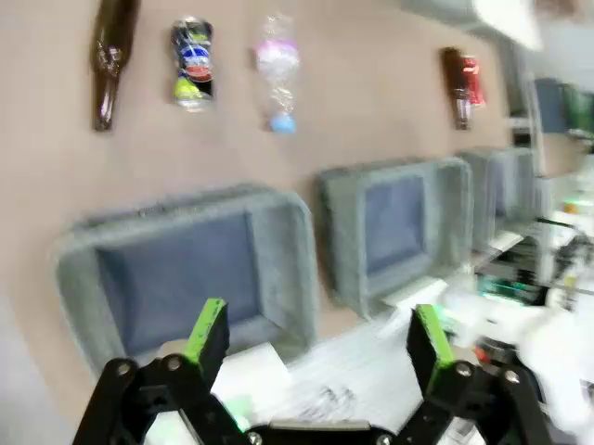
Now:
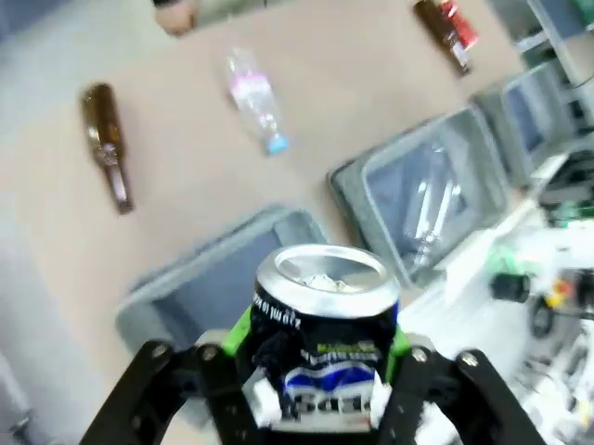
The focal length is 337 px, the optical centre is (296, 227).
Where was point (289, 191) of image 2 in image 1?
[275, 176]
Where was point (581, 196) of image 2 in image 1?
[506, 275]
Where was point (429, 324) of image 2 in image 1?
[347, 349]
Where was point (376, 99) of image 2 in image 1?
[382, 121]
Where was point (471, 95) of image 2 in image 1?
[457, 150]
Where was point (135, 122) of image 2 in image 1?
[146, 42]
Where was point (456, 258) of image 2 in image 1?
[406, 298]
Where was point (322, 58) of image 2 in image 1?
[350, 62]
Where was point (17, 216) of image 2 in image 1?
out of view
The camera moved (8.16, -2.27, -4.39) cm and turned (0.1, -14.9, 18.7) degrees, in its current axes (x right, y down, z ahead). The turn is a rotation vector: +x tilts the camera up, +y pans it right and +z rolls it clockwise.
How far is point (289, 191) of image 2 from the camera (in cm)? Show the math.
Match in image 1: (275, 176)
Lens distortion: small
Without the rotation = (275, 176) rotated by (-0.1, 14.9, -18.7) degrees = (346, 171)
Disparity in x = 346 − 289 = 57 px
Pixels from centre = 346 − 296 = 50 px
Depth = (focal length × move right − pixels from centre × move ahead) ÷ disparity = (337 × 8.16 − 50 × (-4.39)) ÷ 57 = (2749.92 − (-219.5)) ÷ 57 = 2969.42 ÷ 57 = 52.1 cm
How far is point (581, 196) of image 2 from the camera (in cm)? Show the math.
Match in image 1: (506, 275)
Lens distortion: too large to triangulate
Depth by eye ≈ 148.2 cm
